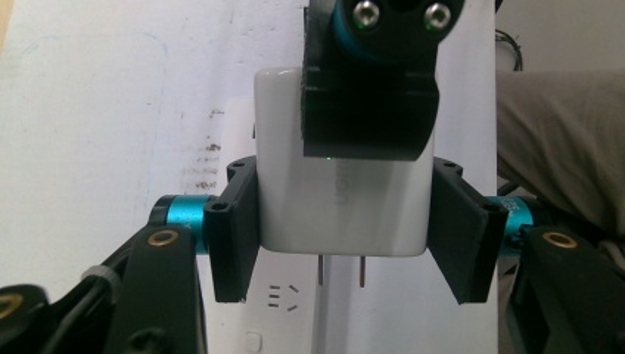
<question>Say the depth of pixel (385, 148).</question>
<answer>0.07 m</answer>
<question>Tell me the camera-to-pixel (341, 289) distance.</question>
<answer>0.25 m</answer>
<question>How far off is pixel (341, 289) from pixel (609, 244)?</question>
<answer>0.36 m</answer>
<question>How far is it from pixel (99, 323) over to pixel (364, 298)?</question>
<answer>0.22 m</answer>
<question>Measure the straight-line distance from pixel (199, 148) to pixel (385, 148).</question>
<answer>0.26 m</answer>
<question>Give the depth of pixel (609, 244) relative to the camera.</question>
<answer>0.39 m</answer>
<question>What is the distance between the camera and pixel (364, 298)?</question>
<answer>0.25 m</answer>
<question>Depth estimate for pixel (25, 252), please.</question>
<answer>0.31 m</answer>
